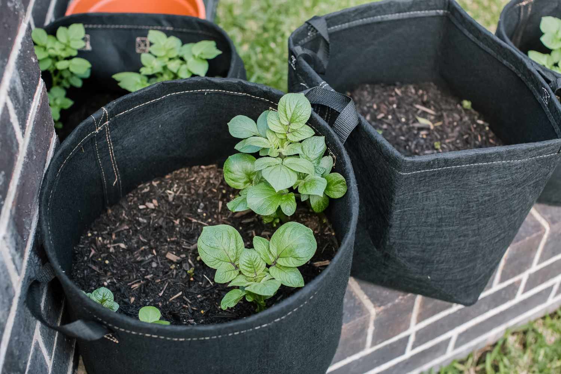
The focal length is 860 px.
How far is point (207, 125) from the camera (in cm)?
127.2
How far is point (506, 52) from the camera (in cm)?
132.6
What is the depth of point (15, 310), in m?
0.998
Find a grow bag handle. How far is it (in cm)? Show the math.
Position in the image: (68, 328)
Edge pixels: (30, 284), (114, 341)
Size in pixels = sqrt((114 - 30)**2 + (341 - 284)**2) = 102 px
True size ~ 11.5 cm
Depth = focal length * true size / size in pixels = 860 * 11.5 / 102 = 97.0 cm
